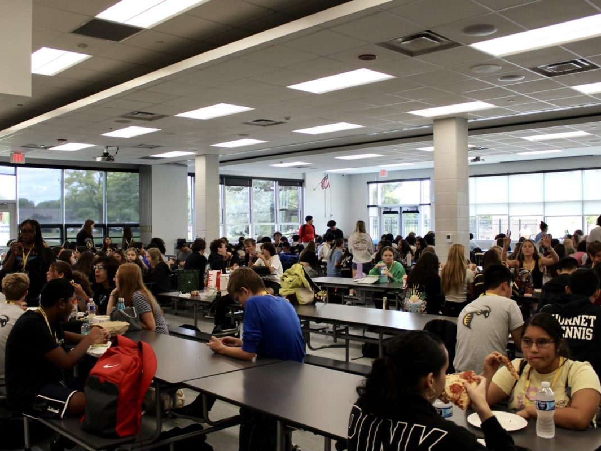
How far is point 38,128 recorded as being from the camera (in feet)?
32.7

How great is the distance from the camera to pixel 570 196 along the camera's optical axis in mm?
16810

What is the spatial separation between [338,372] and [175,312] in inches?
256

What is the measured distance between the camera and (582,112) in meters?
9.71

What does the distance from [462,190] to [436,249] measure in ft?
3.66

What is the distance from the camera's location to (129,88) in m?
7.12

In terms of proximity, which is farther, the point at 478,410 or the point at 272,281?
the point at 272,281

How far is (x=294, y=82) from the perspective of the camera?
6957mm

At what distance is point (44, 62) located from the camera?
6875 millimetres

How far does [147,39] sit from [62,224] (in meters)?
10.8

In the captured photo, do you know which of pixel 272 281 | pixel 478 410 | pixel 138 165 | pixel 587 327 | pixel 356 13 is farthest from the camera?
pixel 138 165

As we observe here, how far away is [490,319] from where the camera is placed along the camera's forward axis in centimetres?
350

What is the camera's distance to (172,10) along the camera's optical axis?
17.3 ft

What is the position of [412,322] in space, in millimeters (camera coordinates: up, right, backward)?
(-828, 957, -4784)

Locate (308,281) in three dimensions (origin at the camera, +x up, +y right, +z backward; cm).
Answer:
(-60, 8, -602)

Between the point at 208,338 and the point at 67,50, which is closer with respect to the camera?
the point at 208,338

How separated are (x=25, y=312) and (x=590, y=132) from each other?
11488 millimetres

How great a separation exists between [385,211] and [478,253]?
29.3 ft

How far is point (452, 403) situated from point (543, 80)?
585 cm

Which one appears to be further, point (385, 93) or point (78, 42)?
point (385, 93)

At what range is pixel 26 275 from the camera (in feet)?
13.4

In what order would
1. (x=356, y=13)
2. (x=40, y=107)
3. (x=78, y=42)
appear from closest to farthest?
(x=356, y=13) → (x=78, y=42) → (x=40, y=107)

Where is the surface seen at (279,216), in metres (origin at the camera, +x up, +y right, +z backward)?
(0.34, -0.79, -20.91)
